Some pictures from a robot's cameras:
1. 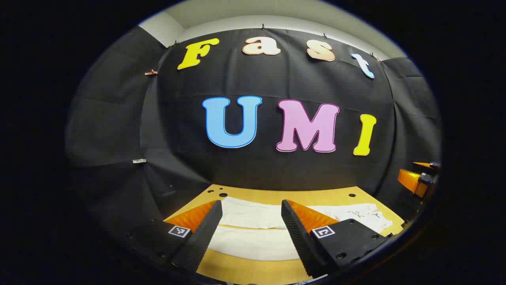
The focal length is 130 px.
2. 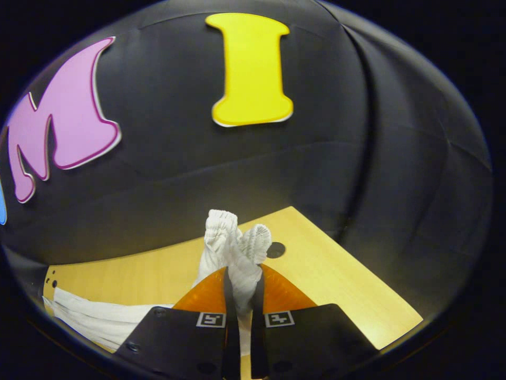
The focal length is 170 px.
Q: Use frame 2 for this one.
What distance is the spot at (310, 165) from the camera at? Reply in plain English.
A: 55.5 centimetres, roughly.
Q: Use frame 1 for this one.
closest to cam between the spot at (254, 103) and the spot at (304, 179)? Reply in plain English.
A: The spot at (254, 103) is closer to the camera.
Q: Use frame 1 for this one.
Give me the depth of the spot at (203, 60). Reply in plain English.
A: I'd estimate 54.9 centimetres.
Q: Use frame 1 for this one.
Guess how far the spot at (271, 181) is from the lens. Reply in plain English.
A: 68.2 centimetres.
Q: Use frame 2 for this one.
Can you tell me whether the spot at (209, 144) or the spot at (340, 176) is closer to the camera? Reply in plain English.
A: Going with the spot at (209, 144).
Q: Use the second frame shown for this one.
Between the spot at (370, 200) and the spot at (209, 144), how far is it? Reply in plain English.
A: ~66.1 centimetres
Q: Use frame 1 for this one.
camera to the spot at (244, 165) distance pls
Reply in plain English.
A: The camera is 66.9 centimetres from the spot at (244, 165).
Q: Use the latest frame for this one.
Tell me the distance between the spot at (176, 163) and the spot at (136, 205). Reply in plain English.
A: About 17.3 centimetres apart.
